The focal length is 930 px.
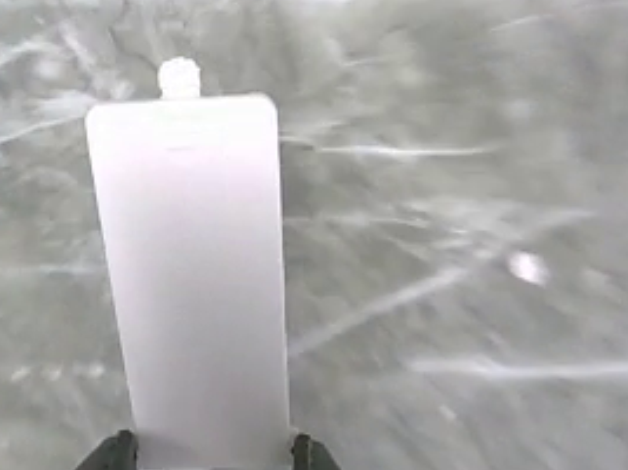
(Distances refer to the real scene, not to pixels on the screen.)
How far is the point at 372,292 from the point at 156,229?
0.077 m

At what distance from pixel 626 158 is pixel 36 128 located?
11.8 cm

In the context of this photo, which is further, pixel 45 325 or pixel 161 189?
pixel 45 325

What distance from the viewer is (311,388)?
0.679ft

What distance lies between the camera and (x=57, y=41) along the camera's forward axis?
17.4 cm

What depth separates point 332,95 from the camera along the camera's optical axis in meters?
0.183

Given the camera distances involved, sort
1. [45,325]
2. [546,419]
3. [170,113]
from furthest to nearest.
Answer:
[546,419] → [45,325] → [170,113]

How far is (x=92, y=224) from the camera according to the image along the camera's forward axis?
18.7 cm

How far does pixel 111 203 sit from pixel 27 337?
7.7cm

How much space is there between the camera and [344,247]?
195 millimetres

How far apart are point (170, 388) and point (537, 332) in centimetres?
9.4

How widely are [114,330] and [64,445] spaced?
1.28 inches

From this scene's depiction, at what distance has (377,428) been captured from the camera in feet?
0.698

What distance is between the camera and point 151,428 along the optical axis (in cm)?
15.1

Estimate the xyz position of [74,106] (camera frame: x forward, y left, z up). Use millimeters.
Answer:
(178, 46, 24)

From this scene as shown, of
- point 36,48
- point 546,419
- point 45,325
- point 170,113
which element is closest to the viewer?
point 170,113

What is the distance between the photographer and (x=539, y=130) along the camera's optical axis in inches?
7.51

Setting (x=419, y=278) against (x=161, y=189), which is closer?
(x=161, y=189)

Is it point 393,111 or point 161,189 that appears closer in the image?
point 161,189

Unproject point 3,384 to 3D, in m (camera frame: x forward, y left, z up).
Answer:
(0.198, 0.069, -0.033)

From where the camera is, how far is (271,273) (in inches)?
5.43

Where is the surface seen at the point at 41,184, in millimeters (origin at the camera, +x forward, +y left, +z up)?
(183, 54, 10)

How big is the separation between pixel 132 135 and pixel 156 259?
0.064 feet
